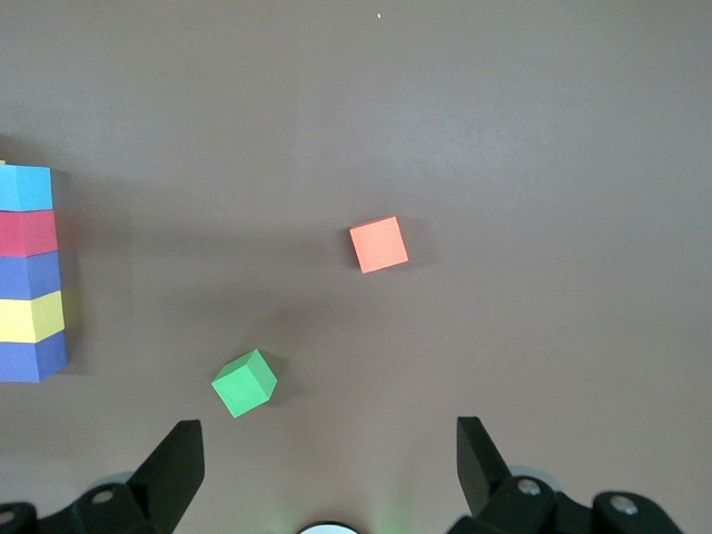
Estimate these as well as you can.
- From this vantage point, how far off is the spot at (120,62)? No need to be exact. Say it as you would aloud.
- fifty-eight centimetres
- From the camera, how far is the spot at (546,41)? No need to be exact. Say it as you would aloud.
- fifty-six centimetres
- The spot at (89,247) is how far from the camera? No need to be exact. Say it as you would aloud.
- sixty-three centimetres
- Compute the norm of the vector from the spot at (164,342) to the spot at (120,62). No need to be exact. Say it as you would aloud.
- forty centimetres
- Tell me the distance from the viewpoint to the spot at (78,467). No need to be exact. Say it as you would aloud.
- seventy centimetres
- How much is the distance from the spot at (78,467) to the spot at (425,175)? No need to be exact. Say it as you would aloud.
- seventy-three centimetres
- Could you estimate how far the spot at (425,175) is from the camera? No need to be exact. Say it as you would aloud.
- fifty-nine centimetres
